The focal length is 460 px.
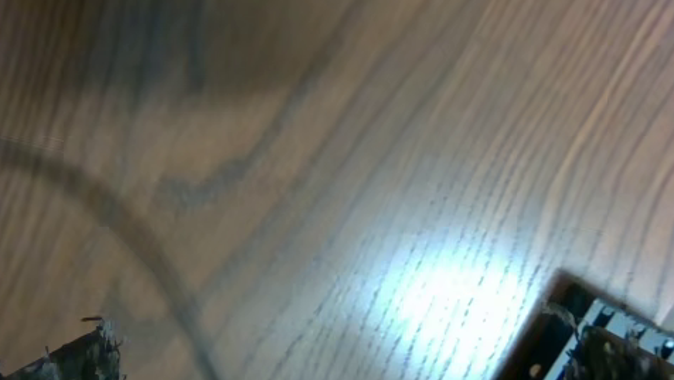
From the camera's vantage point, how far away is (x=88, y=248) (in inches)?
8.40

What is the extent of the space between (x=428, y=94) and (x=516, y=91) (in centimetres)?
4.3

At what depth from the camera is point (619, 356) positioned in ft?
0.250

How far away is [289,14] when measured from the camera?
0.207 m

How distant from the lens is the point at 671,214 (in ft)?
0.787

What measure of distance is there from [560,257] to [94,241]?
0.231 meters

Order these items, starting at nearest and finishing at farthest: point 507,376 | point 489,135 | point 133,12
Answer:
point 133,12 → point 489,135 → point 507,376

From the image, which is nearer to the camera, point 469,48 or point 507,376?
point 469,48

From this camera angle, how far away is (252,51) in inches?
8.17

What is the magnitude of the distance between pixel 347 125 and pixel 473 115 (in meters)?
0.061

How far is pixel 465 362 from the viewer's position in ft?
0.791

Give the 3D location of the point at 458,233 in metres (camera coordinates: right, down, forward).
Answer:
(0.060, 0.022, 0.230)

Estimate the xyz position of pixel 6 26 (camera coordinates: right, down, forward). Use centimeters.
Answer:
(-14.2, -7.0, 19.6)

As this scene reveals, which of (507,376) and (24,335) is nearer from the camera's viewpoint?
(24,335)

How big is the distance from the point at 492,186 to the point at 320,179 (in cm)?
8.5

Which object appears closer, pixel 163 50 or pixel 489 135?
pixel 163 50

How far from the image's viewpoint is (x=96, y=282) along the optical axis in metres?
0.216

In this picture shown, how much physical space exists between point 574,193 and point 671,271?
7.4 cm

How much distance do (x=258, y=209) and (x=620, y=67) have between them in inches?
7.41

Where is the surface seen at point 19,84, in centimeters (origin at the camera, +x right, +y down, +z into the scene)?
(-13.9, -4.6, 20.0)

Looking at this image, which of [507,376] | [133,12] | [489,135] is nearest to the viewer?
[133,12]

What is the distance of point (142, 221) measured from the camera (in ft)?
0.702

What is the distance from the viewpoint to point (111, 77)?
0.203 m
